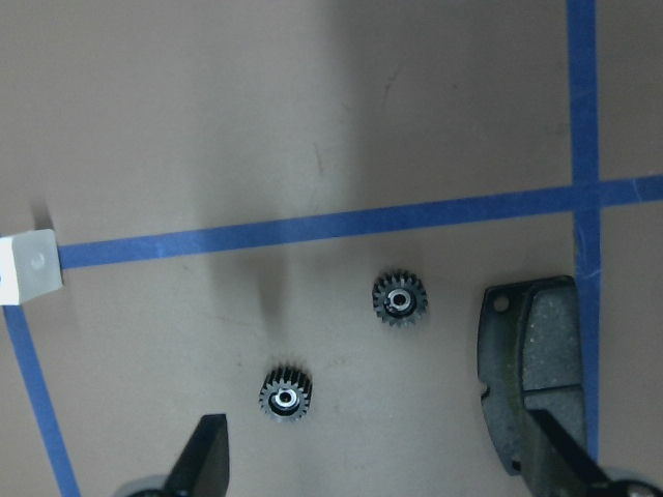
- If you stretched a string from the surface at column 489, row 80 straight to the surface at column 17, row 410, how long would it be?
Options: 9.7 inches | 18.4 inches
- 9.7 inches
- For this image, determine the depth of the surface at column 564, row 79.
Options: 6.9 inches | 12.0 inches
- 6.9 inches
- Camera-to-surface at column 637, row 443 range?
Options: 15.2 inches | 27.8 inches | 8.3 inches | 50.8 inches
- 8.3 inches
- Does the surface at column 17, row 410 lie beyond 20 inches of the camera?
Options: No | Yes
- No
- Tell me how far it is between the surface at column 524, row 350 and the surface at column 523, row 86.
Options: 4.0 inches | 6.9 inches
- 4.0 inches
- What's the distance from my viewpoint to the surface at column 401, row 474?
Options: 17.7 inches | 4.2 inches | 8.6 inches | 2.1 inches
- 8.6 inches
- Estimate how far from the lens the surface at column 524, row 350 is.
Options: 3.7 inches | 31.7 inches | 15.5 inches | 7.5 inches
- 7.5 inches
